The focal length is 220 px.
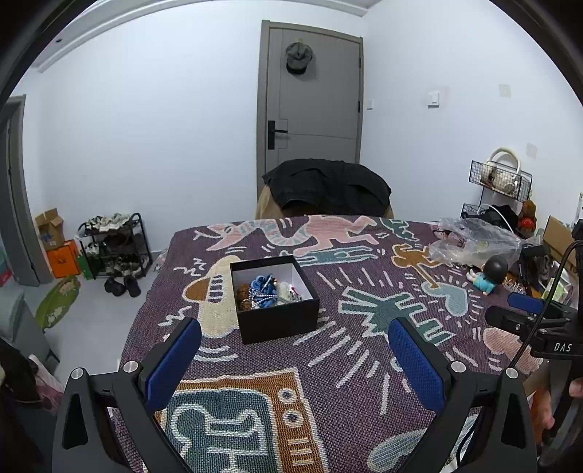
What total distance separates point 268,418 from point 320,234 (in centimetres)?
45.5

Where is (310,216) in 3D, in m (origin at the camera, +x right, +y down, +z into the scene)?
(0.045, -0.097, 0.593)

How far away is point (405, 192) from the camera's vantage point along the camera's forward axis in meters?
1.302

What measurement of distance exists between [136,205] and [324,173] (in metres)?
1.585

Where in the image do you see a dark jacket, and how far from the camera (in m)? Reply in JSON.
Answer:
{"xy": [328, 186], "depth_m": 0.788}

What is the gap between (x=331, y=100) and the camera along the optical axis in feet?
4.903

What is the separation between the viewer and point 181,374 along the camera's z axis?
3.12 inches

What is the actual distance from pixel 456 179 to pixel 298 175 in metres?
0.821

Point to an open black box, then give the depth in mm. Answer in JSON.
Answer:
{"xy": [279, 320], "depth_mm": 268}

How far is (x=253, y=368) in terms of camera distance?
0.239 m

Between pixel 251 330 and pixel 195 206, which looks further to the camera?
pixel 195 206

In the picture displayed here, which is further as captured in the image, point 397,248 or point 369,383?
point 397,248

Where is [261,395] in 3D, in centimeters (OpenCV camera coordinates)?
(-3.4, 15.2, 20.4)

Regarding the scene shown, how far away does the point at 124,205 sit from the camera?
1458 millimetres

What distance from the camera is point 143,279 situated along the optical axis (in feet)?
5.023

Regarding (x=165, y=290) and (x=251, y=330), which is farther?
(x=165, y=290)

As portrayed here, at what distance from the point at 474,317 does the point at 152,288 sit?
584 mm

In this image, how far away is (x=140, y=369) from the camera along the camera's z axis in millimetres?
62

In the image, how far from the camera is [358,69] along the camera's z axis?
4.531 ft

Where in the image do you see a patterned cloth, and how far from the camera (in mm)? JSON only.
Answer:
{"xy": [328, 382], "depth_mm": 224}
